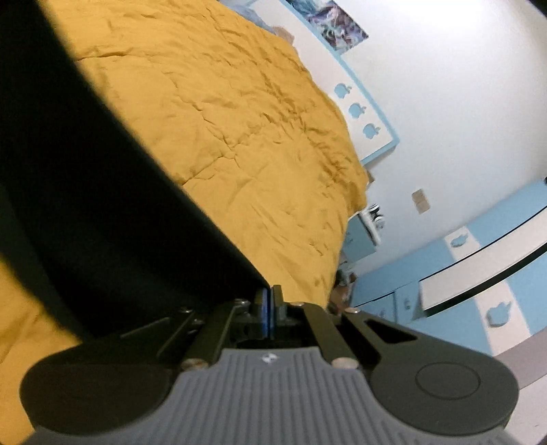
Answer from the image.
Input: Give the depth of the white wall seen at (444, 103) relative to the camera. Write numbers in words.
Output: One hundred thirty-four centimetres.
Input: closer one? the yellow quilt seen at (256, 130) / the small nightstand seen at (362, 233)
Output: The yellow quilt.
Input: From where the camera sits, does pixel (264, 125) lie nearer than pixel (231, 113)? Yes or no?
Output: No.
Input: depth from camera for pixel (310, 160)
Write numbers in words.
Output: Ninety-seven centimetres.
Input: how far away is pixel (145, 62) from the camera in this shot
Write numbers in words.
Output: Forty-three centimetres.
Input: What's the z-distance of pixel (254, 216) from the camera? Write numbers in words.
Output: Forty-seven centimetres.
